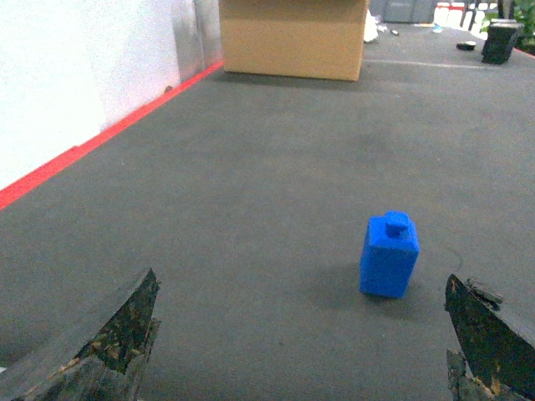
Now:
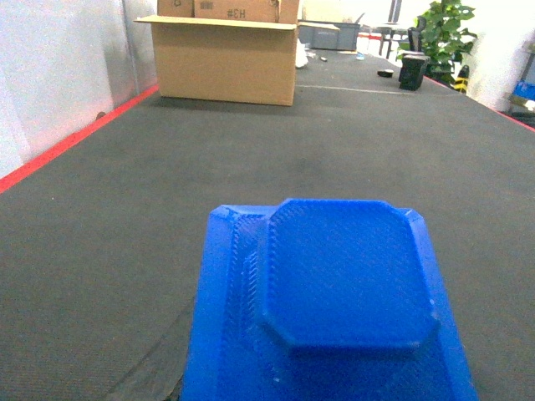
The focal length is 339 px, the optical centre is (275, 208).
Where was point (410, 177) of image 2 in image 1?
[488, 157]
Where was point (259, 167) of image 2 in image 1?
[319, 141]
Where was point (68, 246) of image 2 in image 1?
[134, 208]
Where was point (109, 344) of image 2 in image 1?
[165, 299]
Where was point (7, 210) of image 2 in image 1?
[84, 172]
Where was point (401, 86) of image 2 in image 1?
[484, 60]
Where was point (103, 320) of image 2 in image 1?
[161, 276]
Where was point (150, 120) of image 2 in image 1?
[214, 94]
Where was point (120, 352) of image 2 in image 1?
[175, 307]
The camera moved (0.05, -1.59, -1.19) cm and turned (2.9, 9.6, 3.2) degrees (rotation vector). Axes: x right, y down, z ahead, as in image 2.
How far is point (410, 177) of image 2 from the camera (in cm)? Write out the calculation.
Match in image 1: (488, 157)
Lens distortion: small
Corrected for the turn = (488, 157) rotated by (-2.9, -9.6, -3.2) degrees = (412, 169)
Parallax in y = 169 - 177 = -8 px, too small to triangulate
Depth: about 71.6 cm
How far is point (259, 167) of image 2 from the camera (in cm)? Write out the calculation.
Match in image 1: (319, 141)
Lens distortion: small
Corrected for the turn = (319, 141) rotated by (-2.9, -9.6, -3.2) degrees = (259, 158)
Parallax in y = 158 - 167 = -9 px, too small to triangulate
Depth: about 71.5 cm
